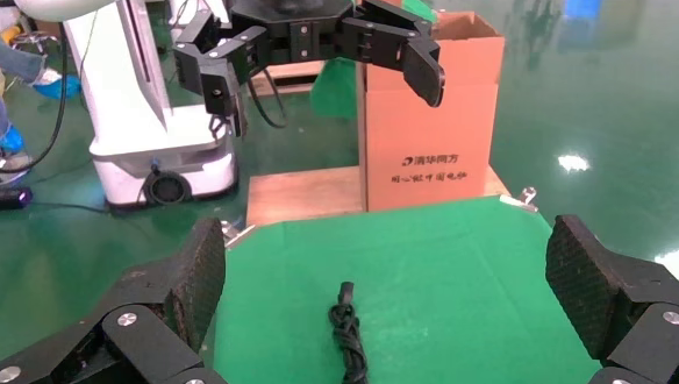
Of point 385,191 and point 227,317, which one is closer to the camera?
point 227,317

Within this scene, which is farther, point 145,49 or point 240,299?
point 145,49

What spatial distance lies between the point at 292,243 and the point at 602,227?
1.343 metres

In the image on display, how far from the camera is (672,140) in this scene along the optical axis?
7.316 ft

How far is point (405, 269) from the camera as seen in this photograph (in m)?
0.835

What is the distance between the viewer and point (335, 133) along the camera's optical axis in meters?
2.699

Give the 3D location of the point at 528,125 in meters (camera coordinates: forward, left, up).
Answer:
(2.409, -0.907, 0.319)

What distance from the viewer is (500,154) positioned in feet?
7.255

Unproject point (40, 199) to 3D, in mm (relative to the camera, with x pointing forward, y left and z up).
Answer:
(2350, 1366, -36)

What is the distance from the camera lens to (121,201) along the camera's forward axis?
2218 mm

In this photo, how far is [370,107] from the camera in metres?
1.454

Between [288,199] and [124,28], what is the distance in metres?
0.876

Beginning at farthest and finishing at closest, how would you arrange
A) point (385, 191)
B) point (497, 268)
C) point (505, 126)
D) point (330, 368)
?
point (505, 126) → point (385, 191) → point (497, 268) → point (330, 368)

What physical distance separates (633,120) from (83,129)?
115.84 inches

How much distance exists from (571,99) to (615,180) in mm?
773

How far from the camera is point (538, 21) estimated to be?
145.08 inches

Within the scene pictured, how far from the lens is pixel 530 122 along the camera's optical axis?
7.995 ft

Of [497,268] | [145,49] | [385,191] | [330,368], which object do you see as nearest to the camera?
[330,368]

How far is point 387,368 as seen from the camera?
0.669 meters

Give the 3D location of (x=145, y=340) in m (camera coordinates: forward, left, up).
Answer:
(0.092, 0.035, -0.027)

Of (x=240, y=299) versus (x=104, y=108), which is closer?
(x=240, y=299)

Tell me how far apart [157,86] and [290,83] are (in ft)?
4.290

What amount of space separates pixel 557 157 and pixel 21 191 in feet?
7.704
